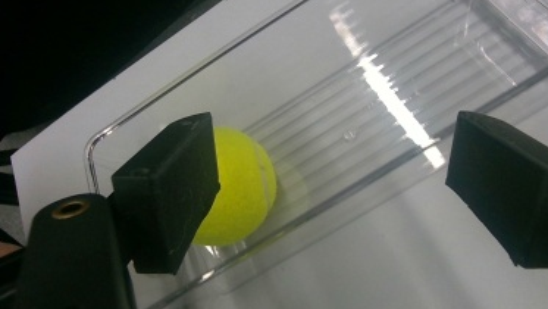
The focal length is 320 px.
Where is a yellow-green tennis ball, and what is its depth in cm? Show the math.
Pixel: (238, 186)
Endpoints: (230, 245), (250, 138)
Apparent size = sqrt((250 - 230)^2 + (245 - 138)^2) = 109 px
True size ≈ 6.0 cm
Distance from the camera = focal length * true size / apparent size = 320 * 6.0 / 109 = 17.6 cm
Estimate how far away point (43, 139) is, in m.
0.291
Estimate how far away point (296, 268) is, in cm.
19.4
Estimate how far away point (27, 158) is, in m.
0.289
